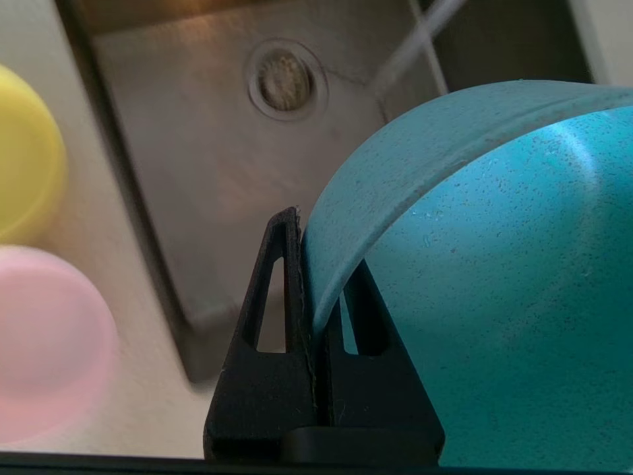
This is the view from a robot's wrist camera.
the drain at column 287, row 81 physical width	11.9 centimetres
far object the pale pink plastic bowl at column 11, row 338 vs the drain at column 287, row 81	the drain
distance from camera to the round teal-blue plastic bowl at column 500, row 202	14.3 centimetres
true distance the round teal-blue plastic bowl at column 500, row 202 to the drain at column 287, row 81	52.6 centimetres
